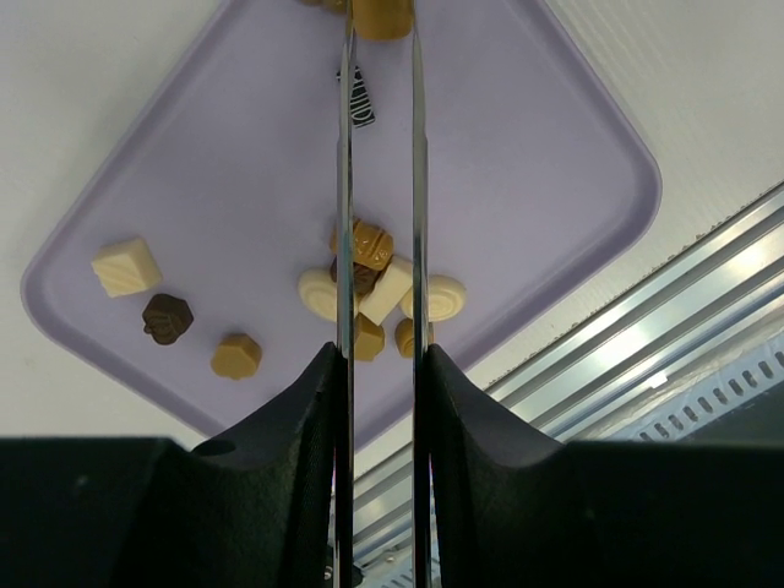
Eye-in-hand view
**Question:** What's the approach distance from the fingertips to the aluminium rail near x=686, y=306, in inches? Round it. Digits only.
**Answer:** 4

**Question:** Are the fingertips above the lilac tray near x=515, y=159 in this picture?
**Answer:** no

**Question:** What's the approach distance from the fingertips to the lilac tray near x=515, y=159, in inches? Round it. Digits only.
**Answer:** 5

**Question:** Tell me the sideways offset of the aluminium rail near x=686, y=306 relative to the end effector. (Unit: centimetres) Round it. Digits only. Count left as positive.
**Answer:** -18

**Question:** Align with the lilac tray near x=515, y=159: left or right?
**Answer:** right

